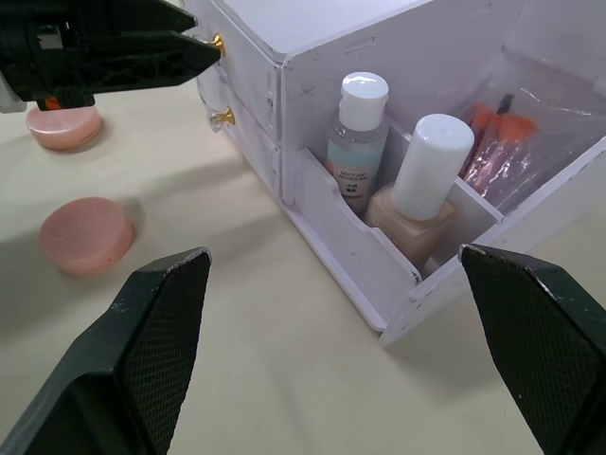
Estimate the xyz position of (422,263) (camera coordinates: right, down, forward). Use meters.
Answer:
(0.064, 0.020, 0.199)

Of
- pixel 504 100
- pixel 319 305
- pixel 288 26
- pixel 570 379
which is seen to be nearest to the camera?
pixel 570 379

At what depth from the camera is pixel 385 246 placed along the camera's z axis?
0.177m

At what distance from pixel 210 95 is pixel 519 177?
24.5cm

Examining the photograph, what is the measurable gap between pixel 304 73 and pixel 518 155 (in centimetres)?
16.9

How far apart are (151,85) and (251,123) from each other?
6.5 cm

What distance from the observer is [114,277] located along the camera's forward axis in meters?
0.231

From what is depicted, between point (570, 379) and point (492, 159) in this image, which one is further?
point (492, 159)

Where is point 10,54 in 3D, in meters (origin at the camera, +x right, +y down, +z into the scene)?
(-0.130, -0.076, 0.163)

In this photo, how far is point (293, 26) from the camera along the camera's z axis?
187mm

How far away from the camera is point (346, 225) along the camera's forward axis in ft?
0.659

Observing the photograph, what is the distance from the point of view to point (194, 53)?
0.204 meters

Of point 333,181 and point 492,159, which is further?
point 492,159

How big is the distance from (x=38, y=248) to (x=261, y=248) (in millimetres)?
146

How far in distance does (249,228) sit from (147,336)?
197 millimetres

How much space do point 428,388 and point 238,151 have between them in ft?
0.718

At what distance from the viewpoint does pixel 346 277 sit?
22.4 cm

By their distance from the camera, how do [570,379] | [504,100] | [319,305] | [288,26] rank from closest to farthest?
[570,379], [288,26], [319,305], [504,100]

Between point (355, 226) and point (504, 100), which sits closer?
point (355, 226)

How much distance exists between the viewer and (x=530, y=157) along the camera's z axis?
0.260 m

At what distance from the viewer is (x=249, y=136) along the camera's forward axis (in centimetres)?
26.0

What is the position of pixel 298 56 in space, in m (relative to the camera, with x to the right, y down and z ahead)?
(-0.002, -0.078, 0.172)

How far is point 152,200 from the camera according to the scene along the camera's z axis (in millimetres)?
270
